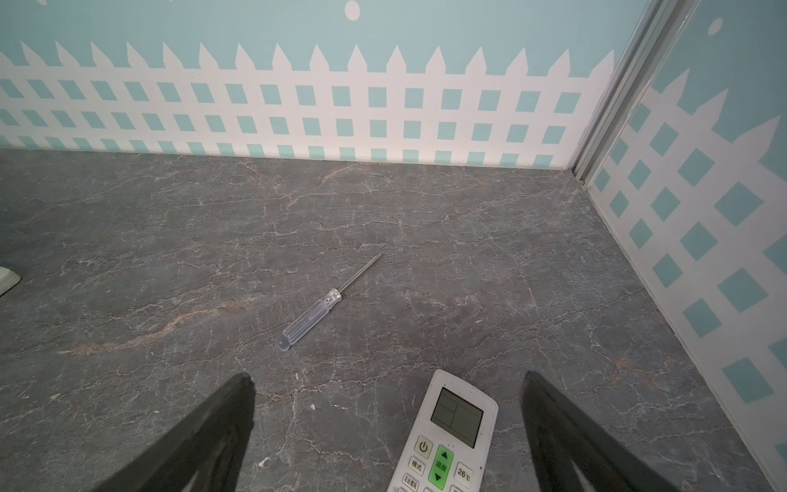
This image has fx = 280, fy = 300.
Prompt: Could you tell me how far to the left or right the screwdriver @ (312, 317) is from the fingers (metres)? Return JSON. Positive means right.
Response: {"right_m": -0.072}

